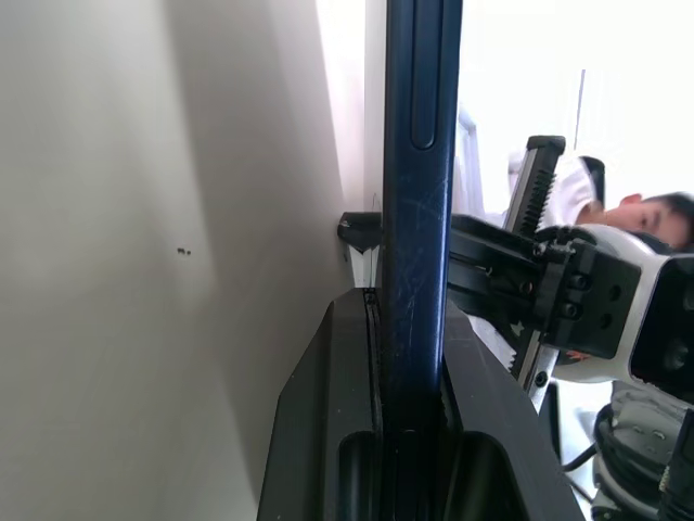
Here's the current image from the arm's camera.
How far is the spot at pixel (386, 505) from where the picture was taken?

66 millimetres

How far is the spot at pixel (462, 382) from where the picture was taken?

64 millimetres

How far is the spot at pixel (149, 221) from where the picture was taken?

86 millimetres

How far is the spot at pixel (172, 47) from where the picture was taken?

93 millimetres

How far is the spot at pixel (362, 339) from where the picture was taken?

73 millimetres

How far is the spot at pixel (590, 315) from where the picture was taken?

142 millimetres

